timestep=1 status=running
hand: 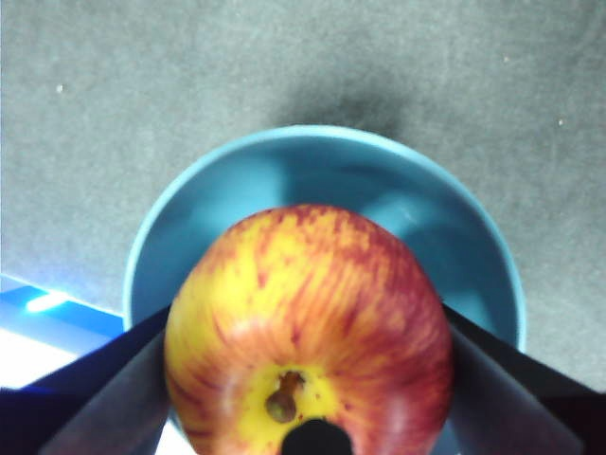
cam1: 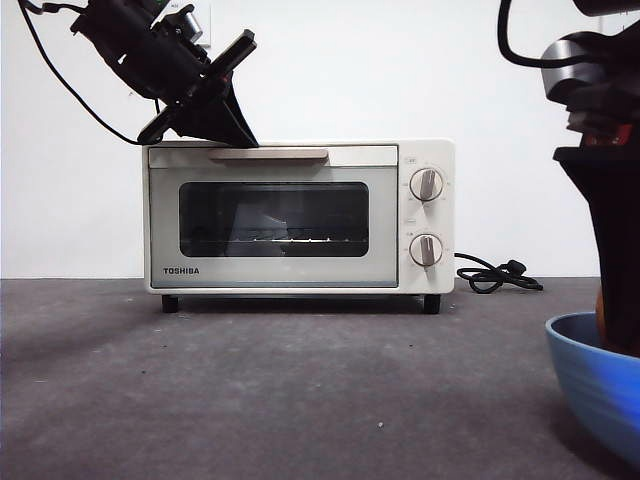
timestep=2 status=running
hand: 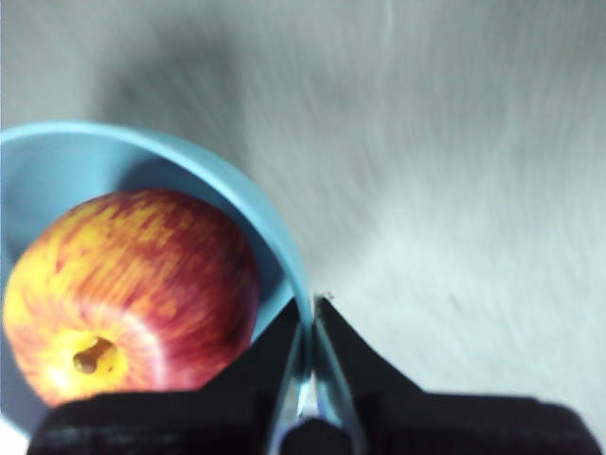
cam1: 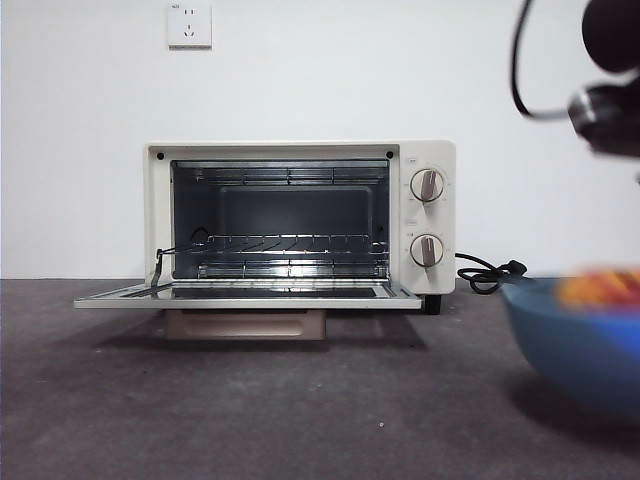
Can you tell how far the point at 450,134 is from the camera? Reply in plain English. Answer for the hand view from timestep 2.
As far as I can tell, the point at 450,134 is 16.4 cm from the camera.
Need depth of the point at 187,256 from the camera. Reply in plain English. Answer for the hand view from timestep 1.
Along the camera's viewing axis, the point at 187,256 is 15.7 cm out.
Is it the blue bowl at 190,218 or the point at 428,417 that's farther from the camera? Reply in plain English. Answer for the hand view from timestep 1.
Between the blue bowl at 190,218 and the point at 428,417, the object deeper in the scene is the blue bowl at 190,218.
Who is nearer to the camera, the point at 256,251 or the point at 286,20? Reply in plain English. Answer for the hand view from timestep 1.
Depth-wise, of the point at 256,251 and the point at 286,20, the nearer is the point at 256,251.
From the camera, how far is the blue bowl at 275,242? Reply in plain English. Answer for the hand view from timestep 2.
Relative to the camera, the blue bowl at 275,242 sits at a depth of 10.6 cm.
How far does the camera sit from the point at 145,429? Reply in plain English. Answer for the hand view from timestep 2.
From where the picture was taken, the point at 145,429 is about 5.2 cm away.
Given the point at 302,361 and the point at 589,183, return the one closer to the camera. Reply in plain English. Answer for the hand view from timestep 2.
For the point at 302,361 versus the point at 589,183, closer to the camera is the point at 302,361.
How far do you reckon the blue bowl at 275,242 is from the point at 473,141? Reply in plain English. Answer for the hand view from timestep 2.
The 3D distance between the blue bowl at 275,242 and the point at 473,141 comes to 9.9 cm.
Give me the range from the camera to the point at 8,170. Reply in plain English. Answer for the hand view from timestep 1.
The point at 8,170 is at a depth of 19.3 cm.
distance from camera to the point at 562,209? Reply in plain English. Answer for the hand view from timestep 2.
The distance from the camera to the point at 562,209 is 17.3 cm.
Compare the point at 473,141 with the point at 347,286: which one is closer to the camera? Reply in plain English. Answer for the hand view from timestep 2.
The nearer to the camera, of the point at 473,141 and the point at 347,286, is the point at 473,141.
